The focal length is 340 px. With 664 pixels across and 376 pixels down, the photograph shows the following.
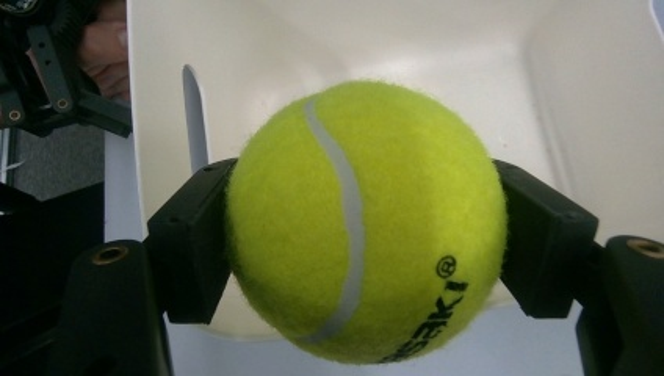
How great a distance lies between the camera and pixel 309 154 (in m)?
0.07

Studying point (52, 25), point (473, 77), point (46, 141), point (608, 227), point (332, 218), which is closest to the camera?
point (332, 218)

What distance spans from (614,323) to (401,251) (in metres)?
0.04

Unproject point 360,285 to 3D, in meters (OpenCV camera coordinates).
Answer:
(0.006, 0.019, 0.067)

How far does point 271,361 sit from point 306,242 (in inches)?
8.36

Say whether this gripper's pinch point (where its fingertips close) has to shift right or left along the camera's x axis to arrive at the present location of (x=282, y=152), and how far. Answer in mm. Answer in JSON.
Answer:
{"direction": "left", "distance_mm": 19}

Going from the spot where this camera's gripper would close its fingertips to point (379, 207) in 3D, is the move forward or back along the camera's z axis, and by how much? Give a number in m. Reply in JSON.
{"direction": "back", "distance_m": 0.046}

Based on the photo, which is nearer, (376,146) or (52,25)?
(376,146)

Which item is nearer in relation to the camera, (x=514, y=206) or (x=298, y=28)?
(x=514, y=206)

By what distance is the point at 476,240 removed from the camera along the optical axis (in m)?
0.07

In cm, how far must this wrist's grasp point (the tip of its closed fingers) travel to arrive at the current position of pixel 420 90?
19.5

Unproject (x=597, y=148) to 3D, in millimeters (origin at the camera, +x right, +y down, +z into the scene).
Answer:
(182, -27, 231)

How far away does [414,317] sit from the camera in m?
0.07

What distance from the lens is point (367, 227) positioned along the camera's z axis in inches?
2.60

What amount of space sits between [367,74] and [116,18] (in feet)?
0.58

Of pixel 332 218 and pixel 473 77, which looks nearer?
pixel 332 218

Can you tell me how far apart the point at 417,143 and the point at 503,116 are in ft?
0.77

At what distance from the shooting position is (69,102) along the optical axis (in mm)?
170

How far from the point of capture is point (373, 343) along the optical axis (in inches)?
2.80

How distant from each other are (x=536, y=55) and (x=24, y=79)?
0.34 m

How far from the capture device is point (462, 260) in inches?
2.71

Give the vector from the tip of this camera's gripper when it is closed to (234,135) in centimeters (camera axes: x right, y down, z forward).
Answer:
(-7.4, -4.1, 11.4)

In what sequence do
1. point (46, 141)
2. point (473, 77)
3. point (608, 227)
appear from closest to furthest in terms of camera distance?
point (608, 227) < point (473, 77) < point (46, 141)

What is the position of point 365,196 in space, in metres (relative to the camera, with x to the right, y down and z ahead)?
(0.007, 0.002, 0.066)

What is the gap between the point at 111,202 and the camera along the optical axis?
0.922ft

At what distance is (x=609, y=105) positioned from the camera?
0.22 m

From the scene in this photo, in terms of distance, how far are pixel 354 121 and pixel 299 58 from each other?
218 mm
